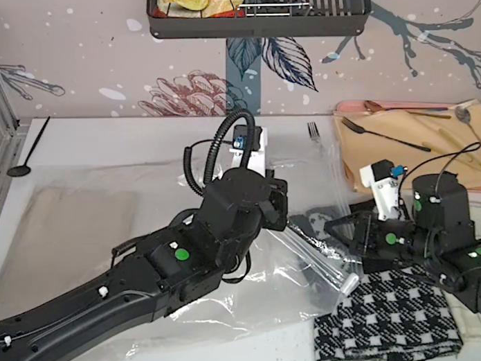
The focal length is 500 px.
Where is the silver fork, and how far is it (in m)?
(314, 132), 1.212 m
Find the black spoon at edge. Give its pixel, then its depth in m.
(23, 171), 1.141 m
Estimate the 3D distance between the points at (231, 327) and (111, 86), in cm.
70.9
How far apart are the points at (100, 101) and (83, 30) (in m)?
0.20
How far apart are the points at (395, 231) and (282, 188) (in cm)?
19.3
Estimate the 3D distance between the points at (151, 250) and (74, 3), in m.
0.69
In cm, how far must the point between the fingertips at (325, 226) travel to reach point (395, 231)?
13.0
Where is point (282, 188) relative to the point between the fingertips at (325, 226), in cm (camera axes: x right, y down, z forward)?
-9.0, -7.3, -17.1
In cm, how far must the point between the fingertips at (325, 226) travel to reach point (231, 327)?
22.1
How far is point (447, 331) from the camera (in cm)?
83.8
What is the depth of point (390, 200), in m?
0.75
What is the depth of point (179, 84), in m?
1.22
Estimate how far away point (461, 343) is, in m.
0.84
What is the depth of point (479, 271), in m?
0.59
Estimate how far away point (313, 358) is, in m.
0.86
